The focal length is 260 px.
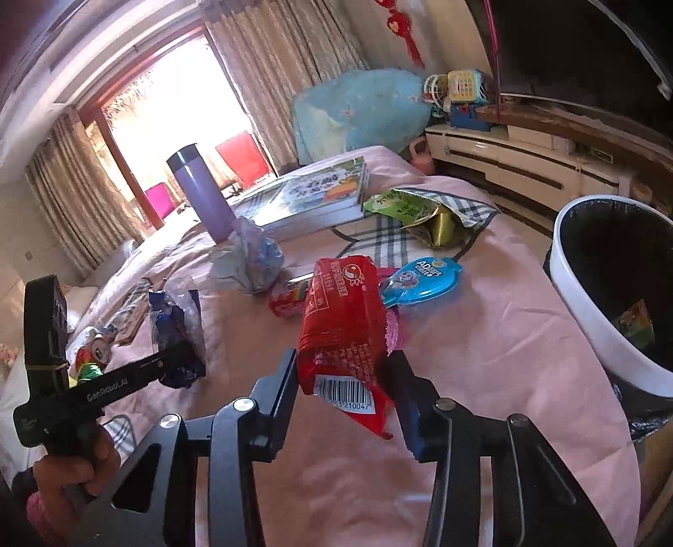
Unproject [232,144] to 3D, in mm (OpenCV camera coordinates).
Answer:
(-1418, -1871, 2803)

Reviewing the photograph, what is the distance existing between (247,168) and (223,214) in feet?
10.506

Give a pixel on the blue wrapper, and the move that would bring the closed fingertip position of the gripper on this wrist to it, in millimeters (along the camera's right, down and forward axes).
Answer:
(177, 312), offset (-146, -16, 67)

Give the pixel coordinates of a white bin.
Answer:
[589, 328]

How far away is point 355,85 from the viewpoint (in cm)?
139.2

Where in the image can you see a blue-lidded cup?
[425,278]

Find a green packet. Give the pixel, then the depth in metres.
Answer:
(404, 206), 0.244 metres

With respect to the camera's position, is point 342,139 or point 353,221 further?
point 342,139

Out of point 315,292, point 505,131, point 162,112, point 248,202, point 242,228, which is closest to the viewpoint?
point 315,292

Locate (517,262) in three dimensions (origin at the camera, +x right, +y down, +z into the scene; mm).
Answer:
(133, -20, 163)

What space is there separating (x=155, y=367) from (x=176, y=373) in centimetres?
2.2

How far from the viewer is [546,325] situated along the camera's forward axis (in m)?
0.120

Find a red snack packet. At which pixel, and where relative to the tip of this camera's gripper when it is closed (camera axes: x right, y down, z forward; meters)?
(341,312), offset (-0.001, -0.026, -0.014)

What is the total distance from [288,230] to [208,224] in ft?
0.660

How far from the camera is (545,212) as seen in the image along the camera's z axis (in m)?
0.822

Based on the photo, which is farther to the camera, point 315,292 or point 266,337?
point 266,337

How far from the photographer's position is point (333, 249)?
0.280 metres

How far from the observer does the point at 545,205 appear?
2.591 feet

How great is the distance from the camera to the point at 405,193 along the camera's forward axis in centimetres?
25.1

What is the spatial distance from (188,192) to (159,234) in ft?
5.866

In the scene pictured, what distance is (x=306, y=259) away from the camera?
0.938 ft

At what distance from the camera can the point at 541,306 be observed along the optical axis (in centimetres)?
13.0
